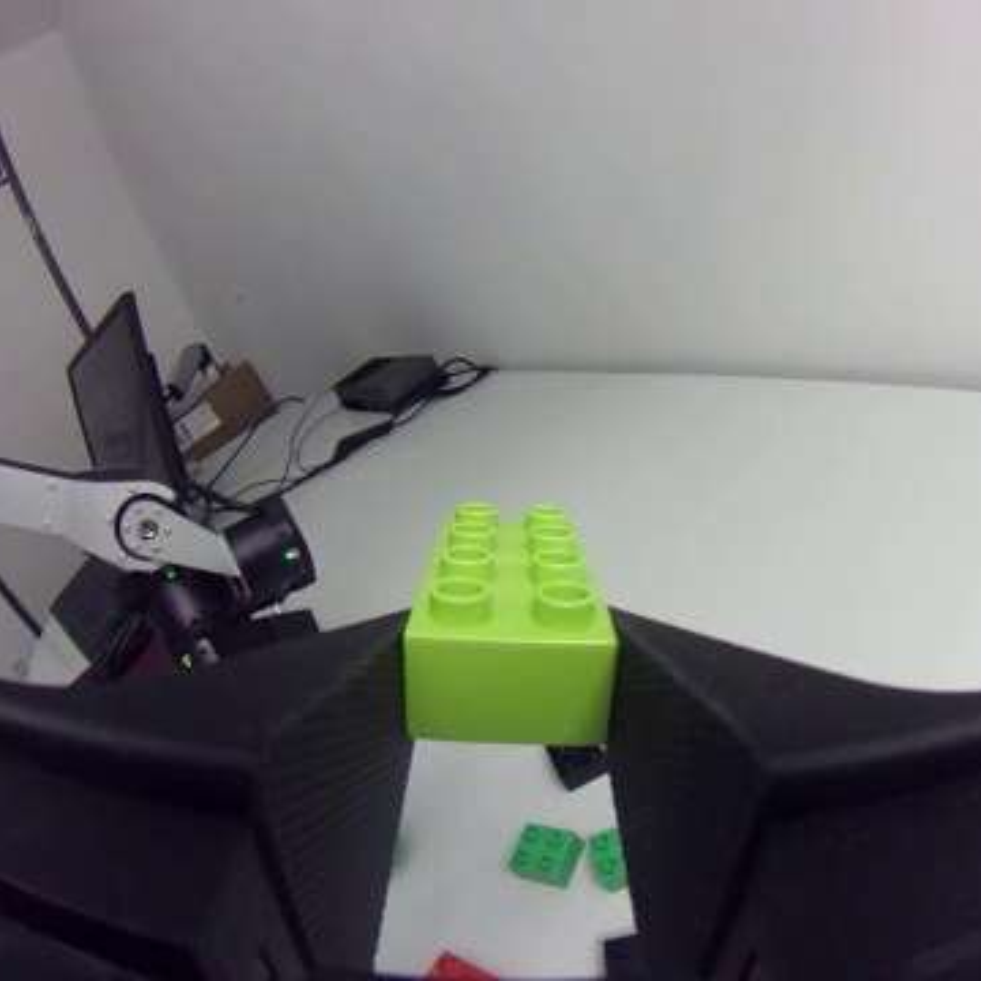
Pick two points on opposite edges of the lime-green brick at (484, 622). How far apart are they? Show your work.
Actual size ≈ 3.4 cm
Opposite edges: (407, 622), (609, 622)
Size in pixels = 609 - 407 = 202 px
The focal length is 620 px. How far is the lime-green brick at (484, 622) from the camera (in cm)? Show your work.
Distance = focal length * actual size / size in pixels = 620 * 3.4 / 202 = 10.4 cm
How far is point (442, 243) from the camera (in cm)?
95.9
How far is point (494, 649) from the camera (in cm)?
9.5
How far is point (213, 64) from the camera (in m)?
1.09
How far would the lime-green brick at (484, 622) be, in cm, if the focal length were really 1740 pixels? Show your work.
Distance = focal length * actual size / size in pixels = 1740 * 3.4 / 202 = 29.3 cm
